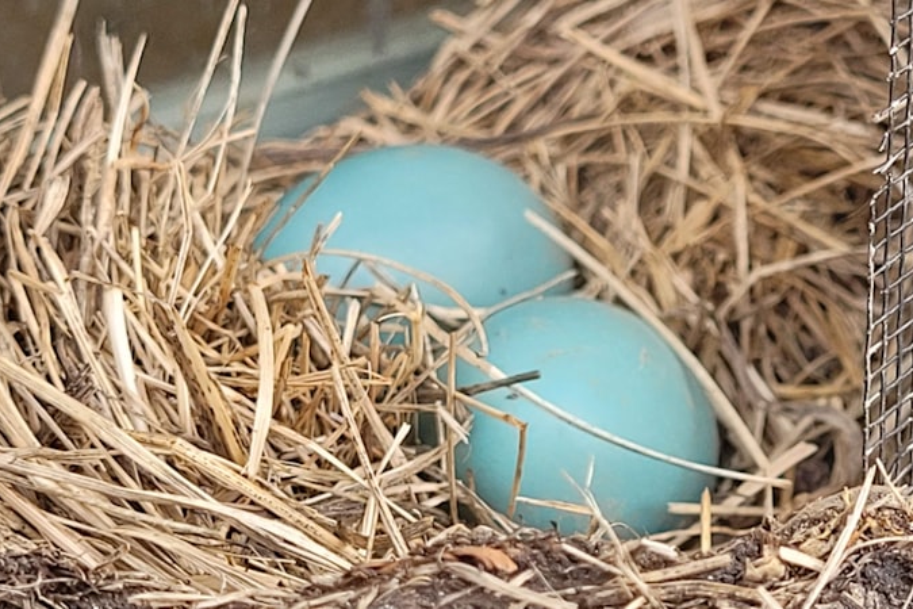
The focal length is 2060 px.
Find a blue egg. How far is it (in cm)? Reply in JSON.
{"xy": [425, 223], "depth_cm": 18.9}
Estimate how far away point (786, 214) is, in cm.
21.5
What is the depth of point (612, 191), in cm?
22.3
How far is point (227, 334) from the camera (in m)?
0.174
